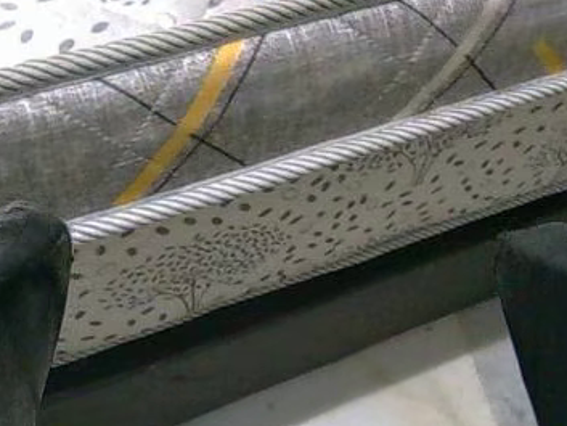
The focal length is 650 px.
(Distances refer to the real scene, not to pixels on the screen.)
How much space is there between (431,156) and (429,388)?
0.36 metres

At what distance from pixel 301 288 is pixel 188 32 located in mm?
229

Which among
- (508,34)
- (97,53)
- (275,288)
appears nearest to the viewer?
(97,53)

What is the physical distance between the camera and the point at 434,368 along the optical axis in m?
0.68

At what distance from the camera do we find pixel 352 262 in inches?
18.46

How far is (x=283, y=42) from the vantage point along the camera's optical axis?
296mm

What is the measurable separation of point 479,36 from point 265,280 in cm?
19.1

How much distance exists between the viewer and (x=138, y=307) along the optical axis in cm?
37.0

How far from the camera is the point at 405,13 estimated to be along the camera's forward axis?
32.0 centimetres

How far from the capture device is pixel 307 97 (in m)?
0.31

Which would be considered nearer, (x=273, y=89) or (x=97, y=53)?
(x=97, y=53)

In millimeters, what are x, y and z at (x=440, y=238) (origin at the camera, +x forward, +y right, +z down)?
(506, 117, 19)

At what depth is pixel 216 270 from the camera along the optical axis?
37.5cm

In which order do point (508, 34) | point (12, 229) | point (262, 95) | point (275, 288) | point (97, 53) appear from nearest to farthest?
point (12, 229)
point (97, 53)
point (262, 95)
point (508, 34)
point (275, 288)

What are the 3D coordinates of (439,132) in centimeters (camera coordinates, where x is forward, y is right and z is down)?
(36.3, 8.3, -4.4)

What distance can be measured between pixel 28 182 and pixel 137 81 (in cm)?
6.3

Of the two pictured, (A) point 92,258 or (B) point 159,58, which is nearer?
(B) point 159,58

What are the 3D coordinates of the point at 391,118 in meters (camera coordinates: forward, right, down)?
(0.343, 0.054, -0.049)

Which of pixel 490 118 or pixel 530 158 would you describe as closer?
pixel 490 118

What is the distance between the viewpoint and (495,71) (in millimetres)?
358

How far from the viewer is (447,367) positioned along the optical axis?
685 millimetres

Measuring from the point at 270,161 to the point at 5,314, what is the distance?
25.7 cm

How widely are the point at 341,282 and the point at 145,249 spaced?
193 millimetres
